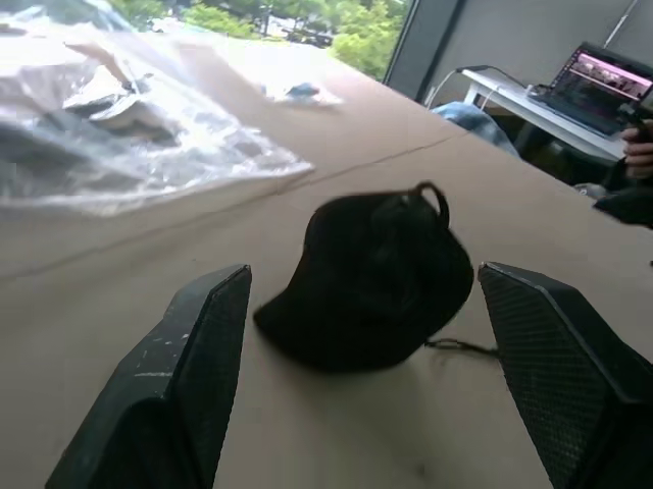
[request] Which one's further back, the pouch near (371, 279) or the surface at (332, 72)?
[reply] surface at (332, 72)
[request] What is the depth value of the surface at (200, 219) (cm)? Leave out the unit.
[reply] 27.7
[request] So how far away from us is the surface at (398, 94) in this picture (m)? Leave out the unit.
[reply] 0.710
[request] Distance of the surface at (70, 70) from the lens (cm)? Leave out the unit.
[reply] 30.8
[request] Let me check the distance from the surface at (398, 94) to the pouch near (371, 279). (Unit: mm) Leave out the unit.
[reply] 604
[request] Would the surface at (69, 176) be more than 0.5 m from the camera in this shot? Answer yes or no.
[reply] No
